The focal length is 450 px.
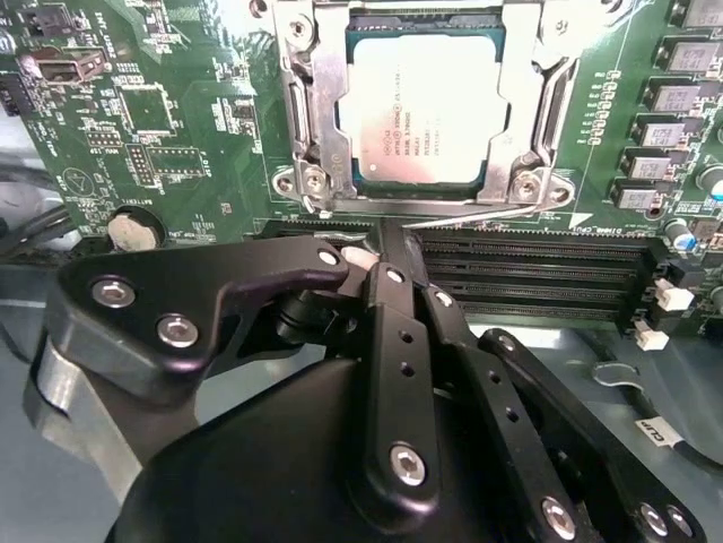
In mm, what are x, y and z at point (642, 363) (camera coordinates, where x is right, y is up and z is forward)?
(112, -37, 175)

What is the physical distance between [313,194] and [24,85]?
107 mm

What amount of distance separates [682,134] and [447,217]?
0.245ft

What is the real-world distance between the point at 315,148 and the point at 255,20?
0.04 meters

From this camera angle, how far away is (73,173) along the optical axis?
0.17m

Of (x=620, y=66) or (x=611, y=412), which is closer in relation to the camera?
(x=620, y=66)

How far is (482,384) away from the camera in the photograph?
90mm

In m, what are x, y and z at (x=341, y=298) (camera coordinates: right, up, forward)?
(-0.005, -0.007, 0.112)

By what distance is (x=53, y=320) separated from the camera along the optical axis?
0.220 feet

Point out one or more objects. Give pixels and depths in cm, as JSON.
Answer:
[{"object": "cpu", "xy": [423, 109], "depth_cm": 13.1}, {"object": "green motherboard", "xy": [171, 126], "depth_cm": 15.5}]

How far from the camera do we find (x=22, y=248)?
0.21m

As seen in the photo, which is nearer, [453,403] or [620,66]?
[453,403]

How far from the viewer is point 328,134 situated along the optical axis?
14.2 centimetres

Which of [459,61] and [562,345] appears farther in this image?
[562,345]

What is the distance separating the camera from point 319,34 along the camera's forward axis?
0.12 meters

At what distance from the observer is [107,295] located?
70 mm

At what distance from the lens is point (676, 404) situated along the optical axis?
16.0 centimetres

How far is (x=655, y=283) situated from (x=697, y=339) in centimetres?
5.2
